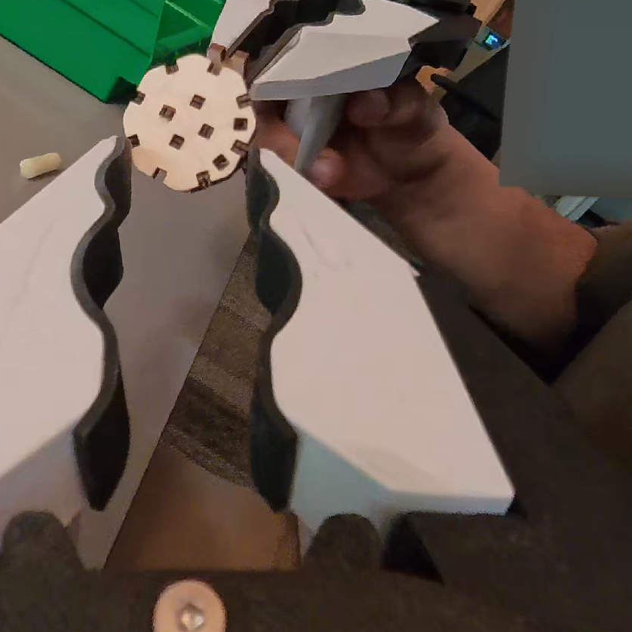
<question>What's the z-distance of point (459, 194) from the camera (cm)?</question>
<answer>roughly 35.4cm</answer>
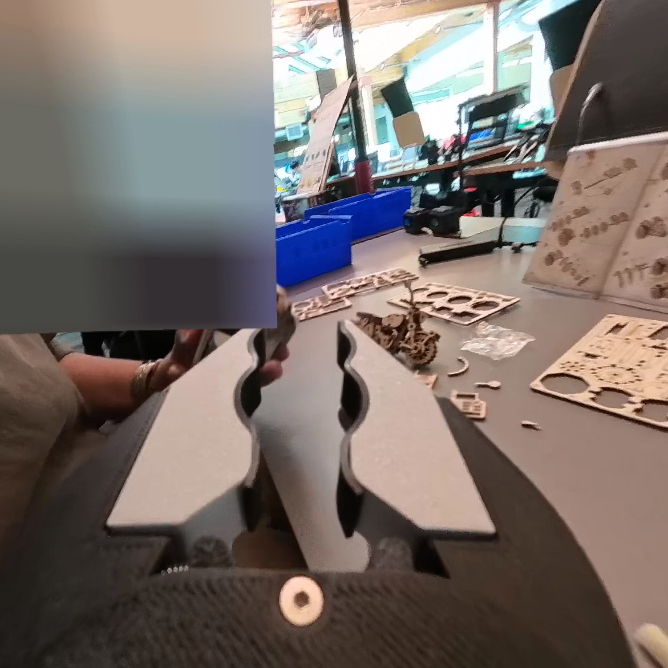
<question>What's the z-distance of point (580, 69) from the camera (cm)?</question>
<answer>roughly 52.5cm</answer>
